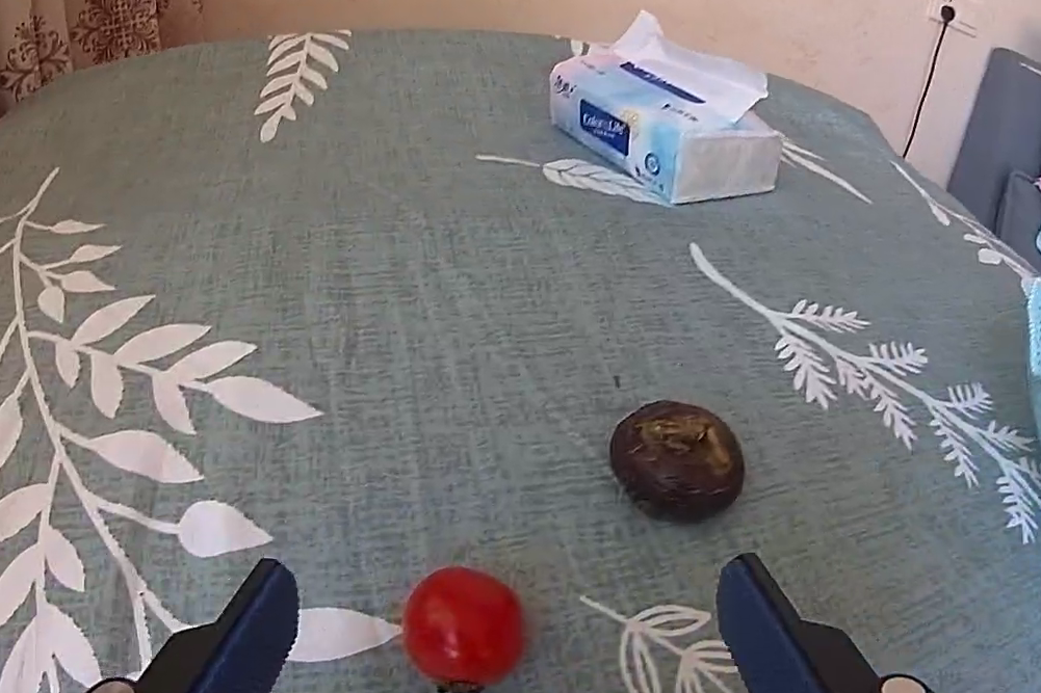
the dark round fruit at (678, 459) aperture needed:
36 mm.
